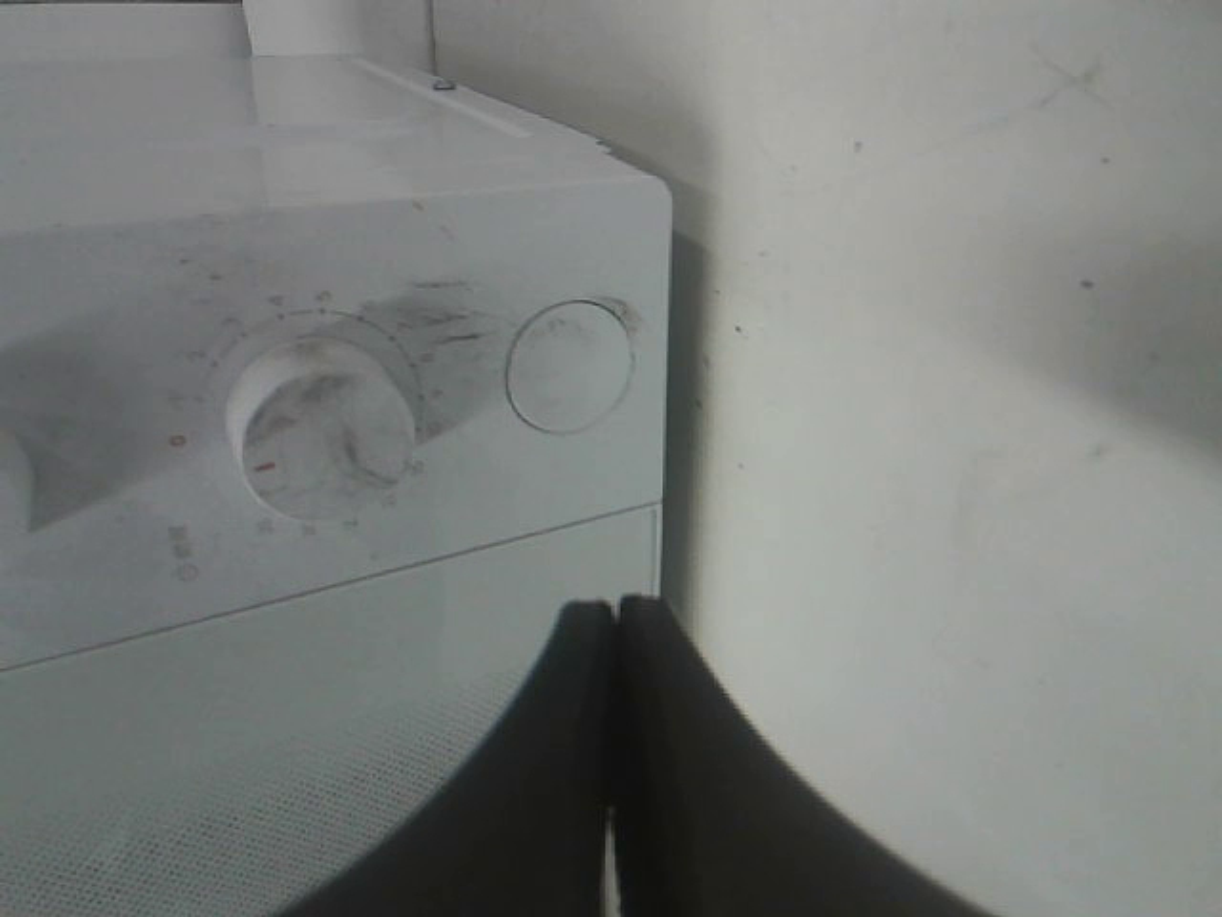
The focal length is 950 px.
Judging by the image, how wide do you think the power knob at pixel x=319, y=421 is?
The power knob at pixel x=319, y=421: about 0.035 m.
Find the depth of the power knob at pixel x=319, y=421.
Close to 0.199 m.
